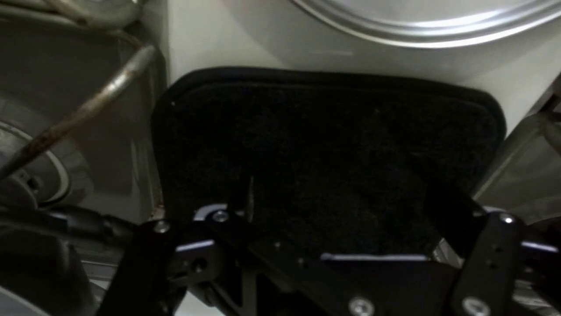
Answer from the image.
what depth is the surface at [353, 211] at 183 mm.
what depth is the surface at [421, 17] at 127 mm.
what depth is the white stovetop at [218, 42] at 135 mm.
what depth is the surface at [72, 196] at 226 mm.
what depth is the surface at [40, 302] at 128 mm.
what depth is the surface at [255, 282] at 100 mm.
